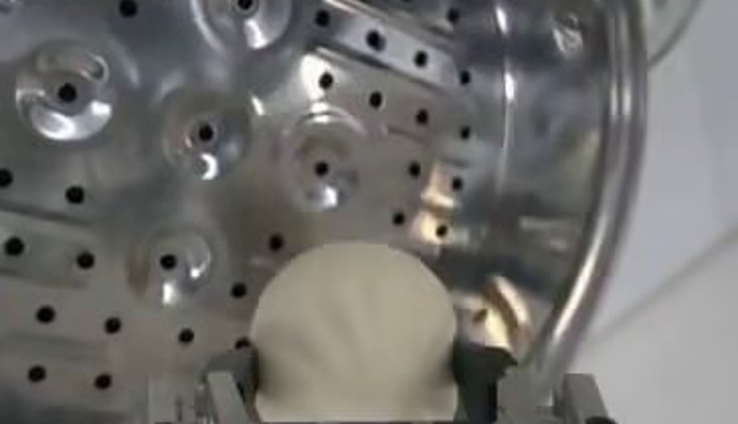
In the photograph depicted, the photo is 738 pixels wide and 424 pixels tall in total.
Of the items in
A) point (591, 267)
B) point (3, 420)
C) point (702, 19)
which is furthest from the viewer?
point (702, 19)

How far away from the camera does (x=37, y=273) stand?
0.230 meters

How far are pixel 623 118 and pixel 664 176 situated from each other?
0.371 m

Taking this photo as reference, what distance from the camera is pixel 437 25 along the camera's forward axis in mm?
288

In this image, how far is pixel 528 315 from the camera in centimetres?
28.2

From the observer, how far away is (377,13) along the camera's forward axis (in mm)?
274

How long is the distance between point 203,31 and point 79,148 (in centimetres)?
6.1

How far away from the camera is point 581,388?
18.4cm

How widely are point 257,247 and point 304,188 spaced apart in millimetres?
31

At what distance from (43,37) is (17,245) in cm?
7.3

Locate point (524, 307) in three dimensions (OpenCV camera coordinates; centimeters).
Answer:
(6.5, 4.0, 28.4)

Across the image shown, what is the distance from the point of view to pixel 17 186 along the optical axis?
8.71 inches

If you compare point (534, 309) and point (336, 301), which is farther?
point (534, 309)

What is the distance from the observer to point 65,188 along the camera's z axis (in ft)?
0.752

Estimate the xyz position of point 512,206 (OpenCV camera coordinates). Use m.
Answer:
(0.063, -0.002, 0.302)

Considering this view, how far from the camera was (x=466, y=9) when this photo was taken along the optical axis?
29.2cm

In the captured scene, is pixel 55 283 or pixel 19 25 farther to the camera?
pixel 55 283
